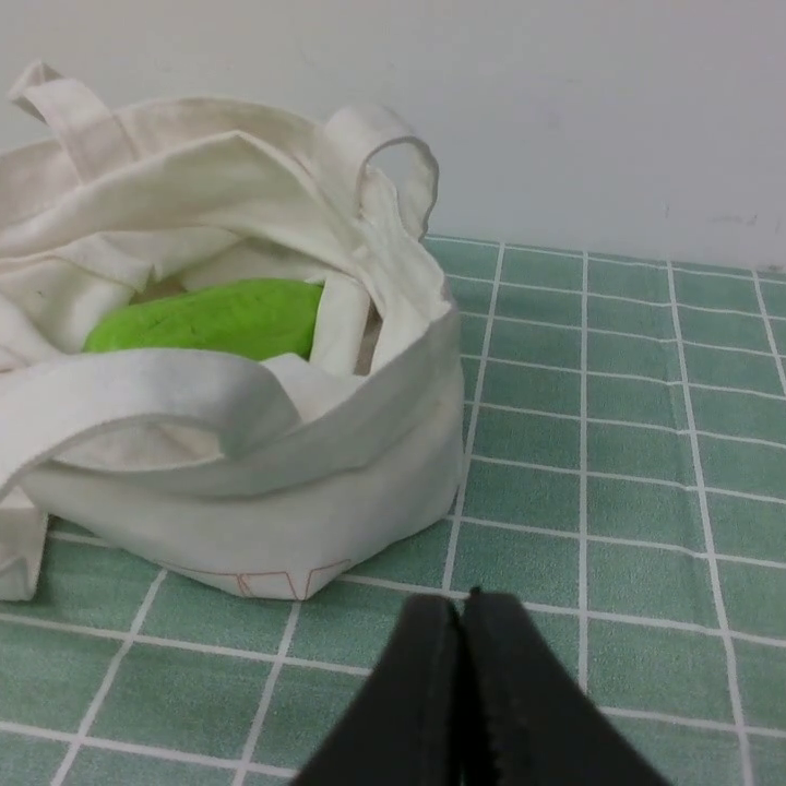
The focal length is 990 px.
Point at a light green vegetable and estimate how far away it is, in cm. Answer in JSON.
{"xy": [246, 318], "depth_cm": 41.5}
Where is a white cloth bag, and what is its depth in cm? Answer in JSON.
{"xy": [246, 467], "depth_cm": 29.1}
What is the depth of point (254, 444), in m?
0.282
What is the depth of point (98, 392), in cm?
24.8
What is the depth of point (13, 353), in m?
0.356
